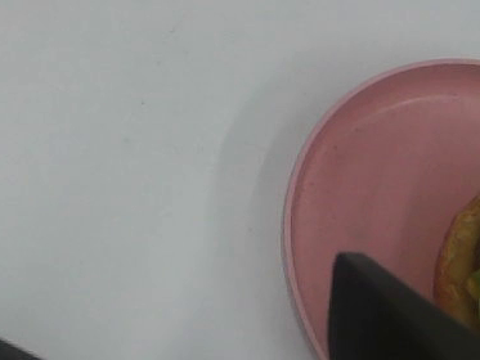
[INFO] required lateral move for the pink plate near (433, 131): right
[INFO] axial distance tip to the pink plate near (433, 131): 0.22 m
